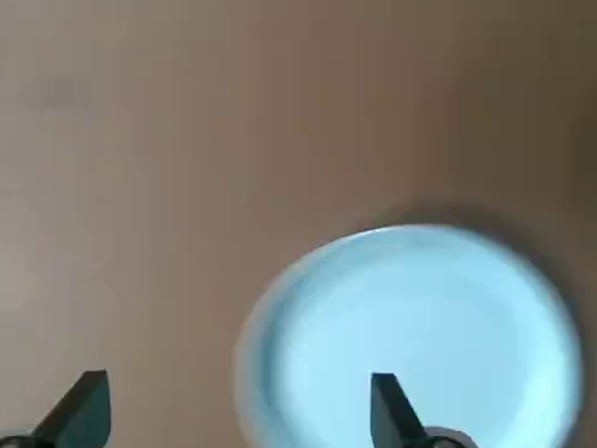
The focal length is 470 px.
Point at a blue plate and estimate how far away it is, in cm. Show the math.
Location: (413, 346)
Edge pixels: (235, 395), (573, 319)
Size in the image = √((573 - 235)² + (395 - 319)²) = 346 px
Physical size ≈ 21.1 cm
Depth = focal length · physical size / size in the image = 470 · 21.1 / 346 = 28.7 cm
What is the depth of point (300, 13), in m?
0.27
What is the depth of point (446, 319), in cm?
28.1
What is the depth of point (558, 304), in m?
0.27
